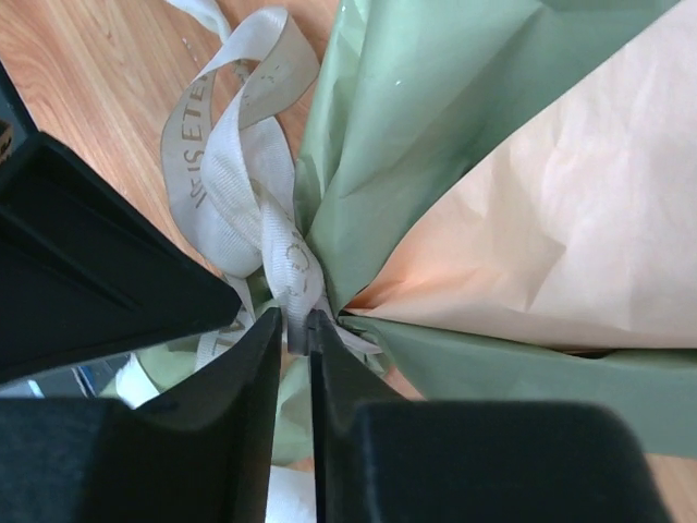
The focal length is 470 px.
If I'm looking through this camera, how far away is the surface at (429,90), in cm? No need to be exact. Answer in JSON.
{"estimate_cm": 11}

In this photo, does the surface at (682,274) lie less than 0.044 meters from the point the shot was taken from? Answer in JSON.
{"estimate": false}

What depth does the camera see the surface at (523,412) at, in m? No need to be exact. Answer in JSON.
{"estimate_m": 0.03}

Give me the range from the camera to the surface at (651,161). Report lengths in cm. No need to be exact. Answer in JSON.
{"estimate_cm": 9}

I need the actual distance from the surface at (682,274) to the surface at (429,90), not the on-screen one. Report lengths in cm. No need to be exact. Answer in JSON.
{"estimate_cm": 6}

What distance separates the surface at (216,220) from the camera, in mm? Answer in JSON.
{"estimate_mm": 152}

